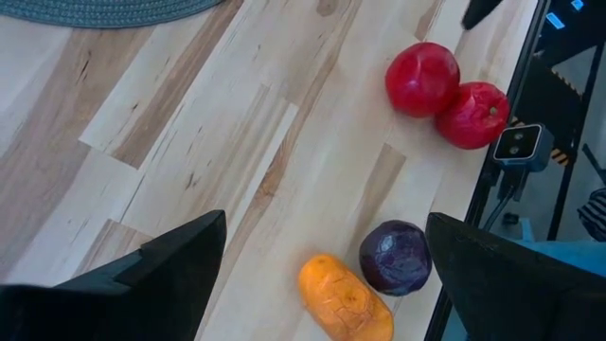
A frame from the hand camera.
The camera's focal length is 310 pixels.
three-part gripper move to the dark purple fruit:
2.5 inches right / 3.5 inches down / 4.6 inches forward
